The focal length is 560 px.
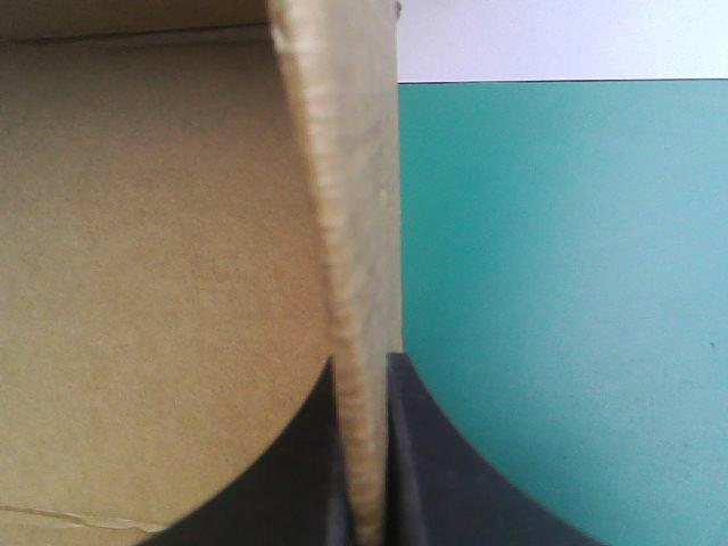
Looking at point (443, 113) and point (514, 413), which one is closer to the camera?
point (514, 413)

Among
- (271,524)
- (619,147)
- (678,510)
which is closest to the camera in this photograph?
(271,524)

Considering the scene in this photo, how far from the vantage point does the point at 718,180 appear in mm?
413

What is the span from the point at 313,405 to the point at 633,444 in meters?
0.331

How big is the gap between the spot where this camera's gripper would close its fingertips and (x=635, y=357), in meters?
0.316

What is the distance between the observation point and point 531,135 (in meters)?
0.496

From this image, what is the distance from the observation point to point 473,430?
0.398 metres

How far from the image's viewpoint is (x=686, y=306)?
379 millimetres

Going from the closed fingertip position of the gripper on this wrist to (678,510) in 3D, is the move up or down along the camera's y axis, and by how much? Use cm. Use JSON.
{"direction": "down", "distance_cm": 12.2}

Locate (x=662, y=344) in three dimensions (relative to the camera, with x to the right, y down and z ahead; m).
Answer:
(0.198, 0.065, 0.375)

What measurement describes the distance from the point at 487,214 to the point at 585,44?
0.189 metres

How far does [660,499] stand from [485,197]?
0.832ft

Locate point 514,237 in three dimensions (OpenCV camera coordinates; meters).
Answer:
(0.123, -0.008, 0.456)

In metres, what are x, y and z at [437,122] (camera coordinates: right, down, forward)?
(0.072, -0.121, 0.546)

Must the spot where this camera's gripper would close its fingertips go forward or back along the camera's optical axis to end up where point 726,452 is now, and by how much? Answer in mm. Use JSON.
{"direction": "forward", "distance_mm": 212}

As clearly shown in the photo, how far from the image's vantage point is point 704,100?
1.471 feet

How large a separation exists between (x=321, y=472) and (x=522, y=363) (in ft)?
1.169

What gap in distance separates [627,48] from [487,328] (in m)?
0.282

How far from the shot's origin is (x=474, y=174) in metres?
0.500

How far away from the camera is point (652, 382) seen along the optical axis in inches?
14.46

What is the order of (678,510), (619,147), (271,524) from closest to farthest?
(271,524) < (678,510) < (619,147)

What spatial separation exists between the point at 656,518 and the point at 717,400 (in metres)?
0.080

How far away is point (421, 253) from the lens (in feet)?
1.584

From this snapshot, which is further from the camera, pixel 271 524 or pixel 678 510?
pixel 678 510

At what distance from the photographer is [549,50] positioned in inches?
20.87

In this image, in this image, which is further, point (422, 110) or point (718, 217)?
point (422, 110)

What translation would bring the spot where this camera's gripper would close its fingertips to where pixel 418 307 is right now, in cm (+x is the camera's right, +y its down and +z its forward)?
(4.4, 1.8, 33.8)
